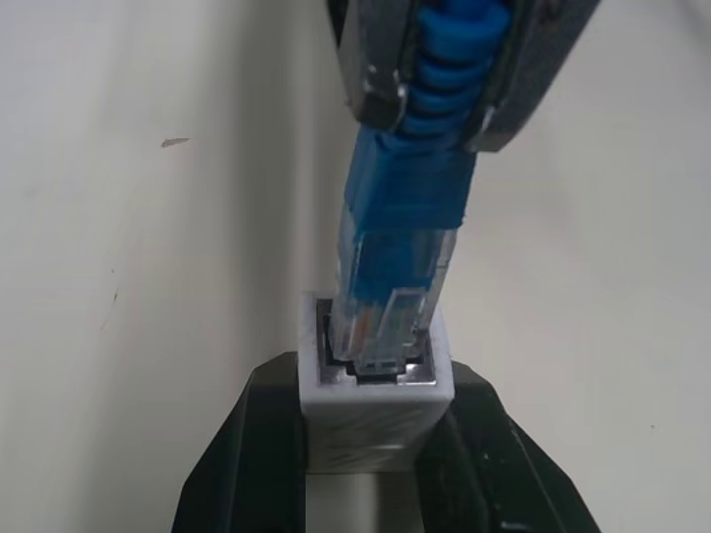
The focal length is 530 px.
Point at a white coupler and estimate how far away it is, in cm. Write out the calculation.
Location: (376, 398)
Edge pixels: (299, 382), (453, 382)
Size in pixels = 453 − 299 = 154 px
True size ≈ 2.1 cm
Distance from the camera = focal length × true size / size in pixels = 530 × 2.1 / 154 = 7.2 cm
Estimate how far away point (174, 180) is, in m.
0.12
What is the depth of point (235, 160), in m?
0.13
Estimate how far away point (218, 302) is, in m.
0.11
